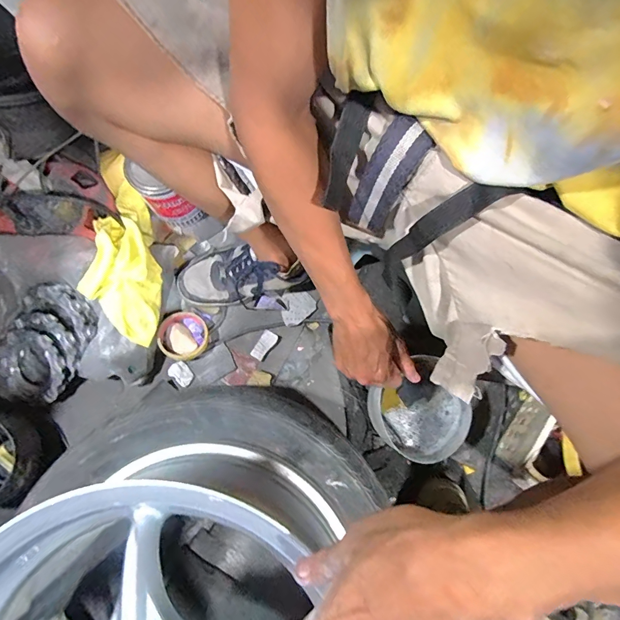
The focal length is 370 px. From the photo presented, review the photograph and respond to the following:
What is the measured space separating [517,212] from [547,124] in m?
0.071

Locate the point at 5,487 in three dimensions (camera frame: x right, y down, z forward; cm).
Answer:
(-46.9, 27.3, 57.3)

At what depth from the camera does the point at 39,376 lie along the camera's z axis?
66.1 cm

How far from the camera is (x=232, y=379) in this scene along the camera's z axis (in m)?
0.665

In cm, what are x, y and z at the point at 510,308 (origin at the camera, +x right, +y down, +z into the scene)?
(17.9, -0.2, 33.2)

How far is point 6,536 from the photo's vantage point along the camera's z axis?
0.313 meters

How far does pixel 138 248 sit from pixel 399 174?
0.467 m

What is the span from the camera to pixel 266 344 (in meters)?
0.685

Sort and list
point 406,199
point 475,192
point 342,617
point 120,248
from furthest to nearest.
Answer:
point 120,248 > point 406,199 > point 475,192 > point 342,617

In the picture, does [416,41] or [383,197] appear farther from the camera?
[383,197]

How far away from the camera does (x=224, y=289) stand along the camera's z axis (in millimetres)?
654

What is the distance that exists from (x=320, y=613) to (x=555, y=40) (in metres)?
0.374

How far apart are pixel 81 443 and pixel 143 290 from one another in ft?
0.812

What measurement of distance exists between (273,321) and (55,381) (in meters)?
0.390

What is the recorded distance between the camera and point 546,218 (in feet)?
0.978

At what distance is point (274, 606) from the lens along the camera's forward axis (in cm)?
58.5

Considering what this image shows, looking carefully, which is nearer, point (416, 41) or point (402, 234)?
point (416, 41)

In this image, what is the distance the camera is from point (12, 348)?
0.643 m

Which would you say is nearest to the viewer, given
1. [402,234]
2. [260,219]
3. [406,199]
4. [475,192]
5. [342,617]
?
[342,617]

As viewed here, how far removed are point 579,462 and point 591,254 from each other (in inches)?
15.80

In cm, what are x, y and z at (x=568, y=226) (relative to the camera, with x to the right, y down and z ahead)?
(20.4, -6.6, 29.3)

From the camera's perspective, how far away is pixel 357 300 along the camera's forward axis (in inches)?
17.03

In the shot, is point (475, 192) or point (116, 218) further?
point (116, 218)
